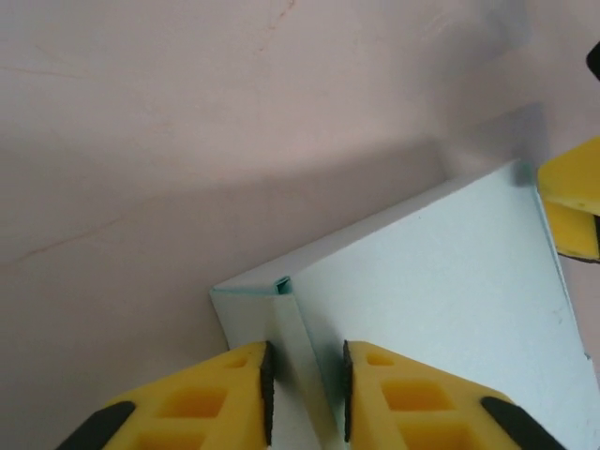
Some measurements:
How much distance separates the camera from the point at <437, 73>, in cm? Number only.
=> 21
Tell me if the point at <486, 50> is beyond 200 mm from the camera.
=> yes
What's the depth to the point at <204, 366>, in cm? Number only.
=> 8
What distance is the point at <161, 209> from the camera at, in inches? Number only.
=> 4
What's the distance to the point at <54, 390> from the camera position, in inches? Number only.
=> 4
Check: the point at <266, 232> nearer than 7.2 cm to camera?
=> no
